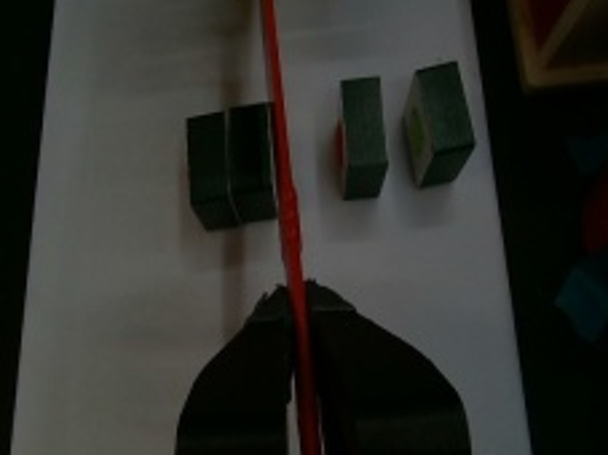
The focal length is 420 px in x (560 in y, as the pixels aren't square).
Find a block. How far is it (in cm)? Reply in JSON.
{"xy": [437, 124], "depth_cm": 20.2}
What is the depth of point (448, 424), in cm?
7.2
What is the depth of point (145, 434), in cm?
22.0
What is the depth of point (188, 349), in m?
0.227
